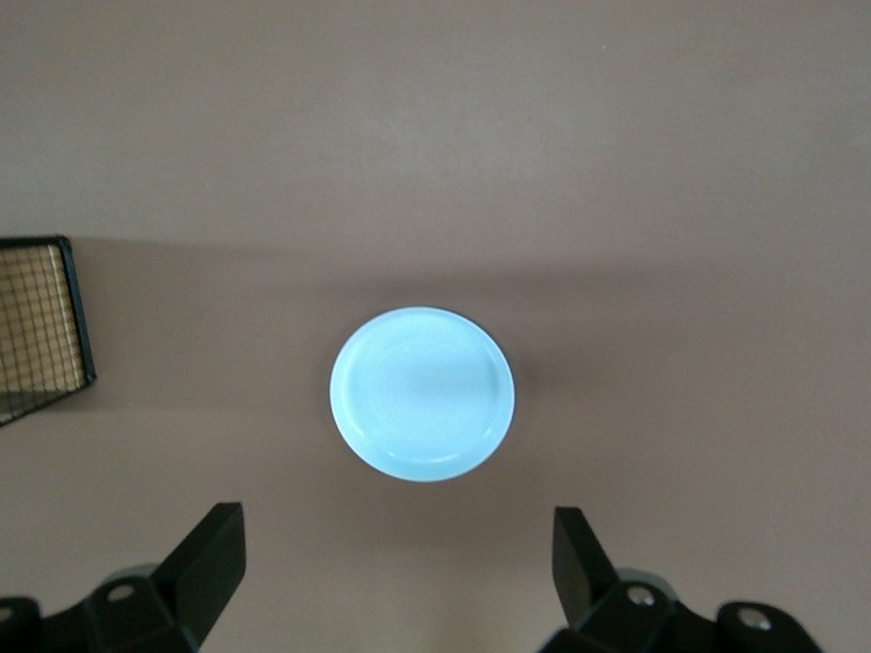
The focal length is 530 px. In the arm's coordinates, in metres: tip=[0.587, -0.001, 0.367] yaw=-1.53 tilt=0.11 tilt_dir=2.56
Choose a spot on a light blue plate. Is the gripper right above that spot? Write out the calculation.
Light blue plate: pixel (422, 384)
Going straight down, the gripper lands at: (447, 314)
Gap right in the picture ≈ -0.026 m
Gap up in the picture ≈ -0.073 m
Picture right, in the arm's axes = (cos(yaw), sin(yaw)) = (cos(-1.53), sin(-1.53)) = (0.041, -0.999)
Picture up, in the arm's axes = (-sin(yaw), cos(yaw)) = (0.999, 0.041)
Move = gap right · picture right + gap up · picture up = -0.026 · (0.041, -0.999) + (-0.073) · (0.999, 0.041) = (-0.074, 0.023) m
New position = tip + move = (0.587, -0.001) + (-0.074, 0.023) = (0.513, 0.022) m
Distance to move = √((-0.074)² + 0.023²) = 0.077 m
Lined up (within 0.02 m)? 0.077 ≥ 0.02, so no
